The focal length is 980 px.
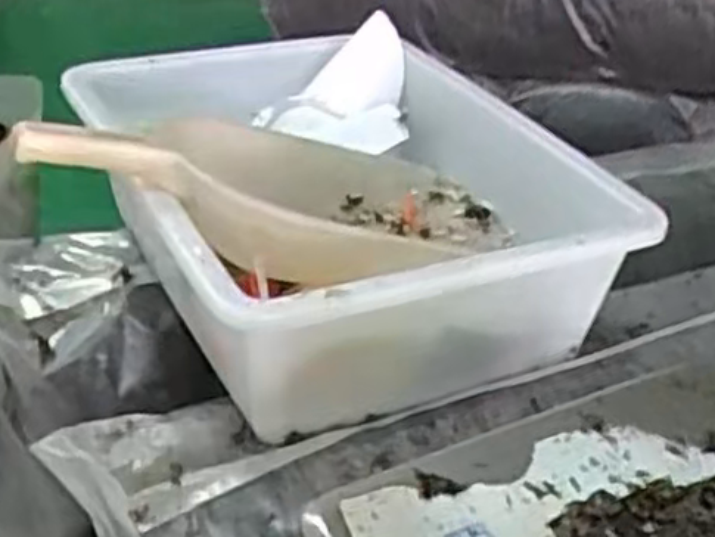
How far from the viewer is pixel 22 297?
2.192ft

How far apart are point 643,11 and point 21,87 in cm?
71.8

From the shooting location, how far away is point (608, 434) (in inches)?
16.36

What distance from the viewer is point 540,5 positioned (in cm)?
119.9

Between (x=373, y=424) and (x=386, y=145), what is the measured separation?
29.7cm

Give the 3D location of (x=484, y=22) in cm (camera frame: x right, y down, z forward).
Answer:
(15.7, -30.5, 121.7)

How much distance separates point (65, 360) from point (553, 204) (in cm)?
36.2

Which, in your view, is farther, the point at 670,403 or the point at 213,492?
the point at 213,492

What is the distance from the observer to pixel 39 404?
64.8 cm

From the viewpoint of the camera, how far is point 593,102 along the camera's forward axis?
122.9 centimetres

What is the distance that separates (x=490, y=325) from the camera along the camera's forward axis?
57.0cm

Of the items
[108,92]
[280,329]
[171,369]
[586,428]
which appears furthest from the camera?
[108,92]

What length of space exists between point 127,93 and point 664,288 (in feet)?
1.427

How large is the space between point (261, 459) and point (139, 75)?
35.2 centimetres

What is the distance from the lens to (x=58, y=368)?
643 millimetres

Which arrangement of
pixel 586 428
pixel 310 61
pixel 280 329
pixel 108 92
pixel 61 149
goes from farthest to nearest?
pixel 310 61 → pixel 108 92 → pixel 61 149 → pixel 280 329 → pixel 586 428

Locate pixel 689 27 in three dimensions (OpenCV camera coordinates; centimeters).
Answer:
(40.2, -29.2, 118.0)

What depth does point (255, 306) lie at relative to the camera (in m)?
0.476

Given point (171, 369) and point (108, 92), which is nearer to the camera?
point (171, 369)

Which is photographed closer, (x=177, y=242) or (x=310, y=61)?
(x=177, y=242)

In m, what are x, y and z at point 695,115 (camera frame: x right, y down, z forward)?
(0.422, -0.191, 1.217)

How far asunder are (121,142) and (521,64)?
740 mm

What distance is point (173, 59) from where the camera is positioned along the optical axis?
0.768 metres
